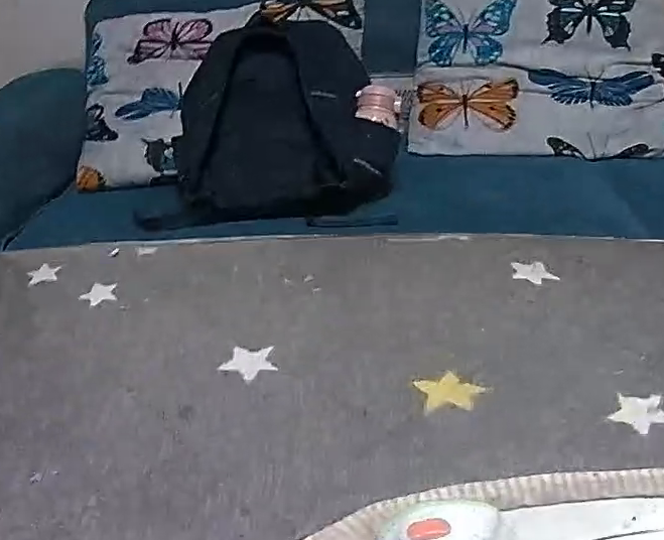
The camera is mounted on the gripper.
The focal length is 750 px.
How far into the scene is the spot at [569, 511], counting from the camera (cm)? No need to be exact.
The spot at [569, 511] sits about 22 centimeters away.

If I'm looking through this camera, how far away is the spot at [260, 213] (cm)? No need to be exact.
That's 122 centimeters.

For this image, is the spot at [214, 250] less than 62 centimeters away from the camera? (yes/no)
Yes.

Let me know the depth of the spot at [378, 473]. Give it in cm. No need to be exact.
That's 25 centimeters.

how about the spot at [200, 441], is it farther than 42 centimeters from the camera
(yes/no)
No.

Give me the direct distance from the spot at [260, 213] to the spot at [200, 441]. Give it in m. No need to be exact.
roughly 0.97 meters

